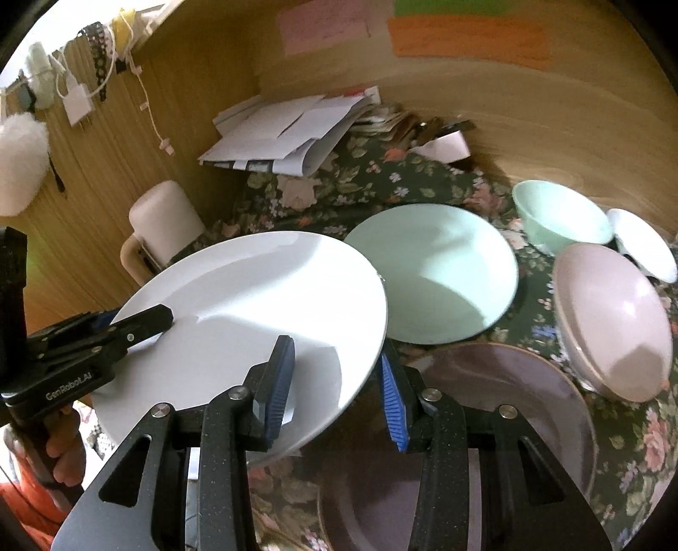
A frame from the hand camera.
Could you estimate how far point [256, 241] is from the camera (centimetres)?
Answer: I'd estimate 19.9 cm.
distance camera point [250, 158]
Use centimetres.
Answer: 24.4 cm from the camera.
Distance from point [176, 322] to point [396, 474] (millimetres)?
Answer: My estimate is 189 mm.
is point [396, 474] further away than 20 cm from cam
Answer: no
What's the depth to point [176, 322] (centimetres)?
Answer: Roughly 16.9 cm from the viewpoint.
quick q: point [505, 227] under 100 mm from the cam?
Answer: no
